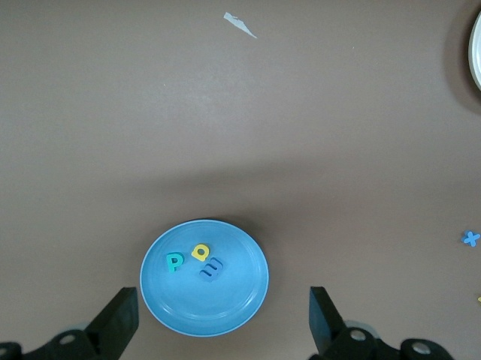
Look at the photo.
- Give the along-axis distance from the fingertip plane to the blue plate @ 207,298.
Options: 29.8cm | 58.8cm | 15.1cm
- 29.8cm
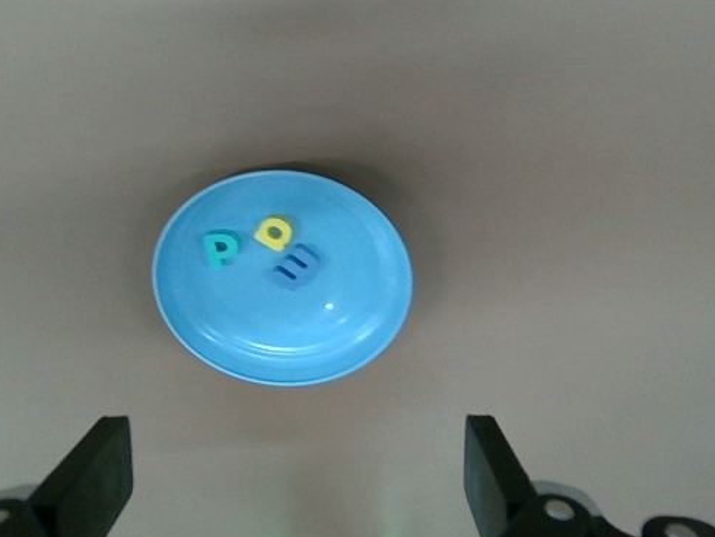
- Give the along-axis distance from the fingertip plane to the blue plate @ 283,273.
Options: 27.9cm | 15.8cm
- 27.9cm
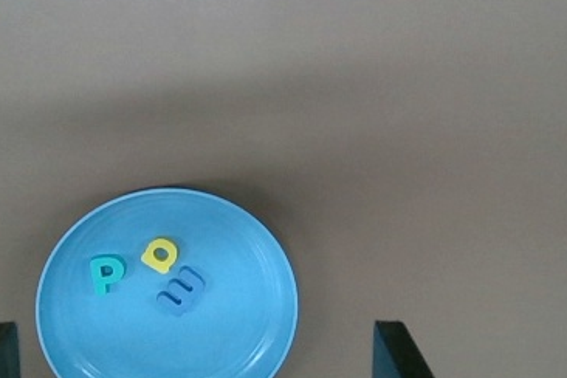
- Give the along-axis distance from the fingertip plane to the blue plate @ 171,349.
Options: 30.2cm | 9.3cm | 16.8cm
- 30.2cm
